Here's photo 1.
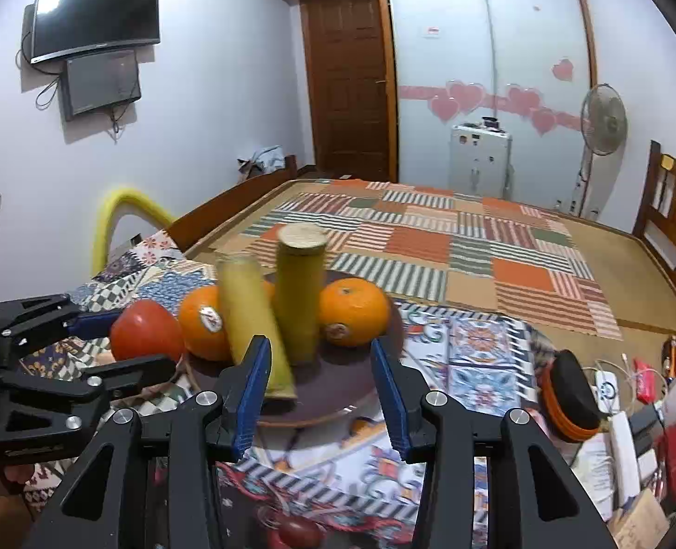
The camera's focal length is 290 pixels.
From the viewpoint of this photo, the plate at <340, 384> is 0.21 meters away.
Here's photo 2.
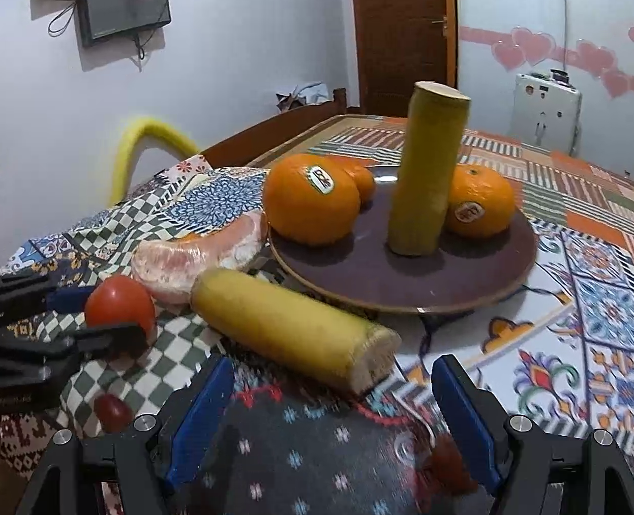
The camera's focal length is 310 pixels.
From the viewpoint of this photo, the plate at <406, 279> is 0.19 meters away.
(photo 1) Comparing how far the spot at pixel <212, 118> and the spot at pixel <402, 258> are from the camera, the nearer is the spot at pixel <402, 258>.
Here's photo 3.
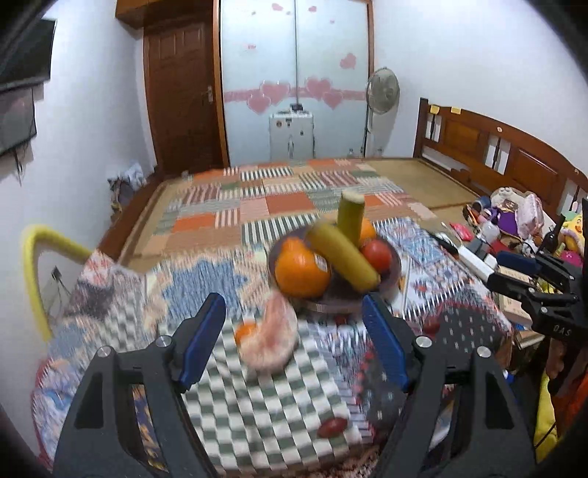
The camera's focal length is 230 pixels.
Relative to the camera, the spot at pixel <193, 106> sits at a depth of 2.08 meters.
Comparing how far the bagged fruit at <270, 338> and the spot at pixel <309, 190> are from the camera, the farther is the spot at pixel <309, 190>.
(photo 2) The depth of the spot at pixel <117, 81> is 0.94 meters.
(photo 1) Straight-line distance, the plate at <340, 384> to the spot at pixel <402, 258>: 0.57 meters.
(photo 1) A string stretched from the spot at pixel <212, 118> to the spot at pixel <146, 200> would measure 0.74 meters.
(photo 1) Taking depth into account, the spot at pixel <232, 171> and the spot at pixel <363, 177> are 1.34 meters apart.
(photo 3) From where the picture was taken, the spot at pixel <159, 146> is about 2.23 meters away.
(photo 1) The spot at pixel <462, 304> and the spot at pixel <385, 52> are 1.81 meters apart.
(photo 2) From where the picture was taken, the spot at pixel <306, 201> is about 0.18 meters away.
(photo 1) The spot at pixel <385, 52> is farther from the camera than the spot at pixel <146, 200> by 0.33 meters.
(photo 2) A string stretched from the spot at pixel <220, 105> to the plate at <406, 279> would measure 1.63 meters.
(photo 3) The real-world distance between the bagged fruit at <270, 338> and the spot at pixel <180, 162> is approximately 2.80 meters.
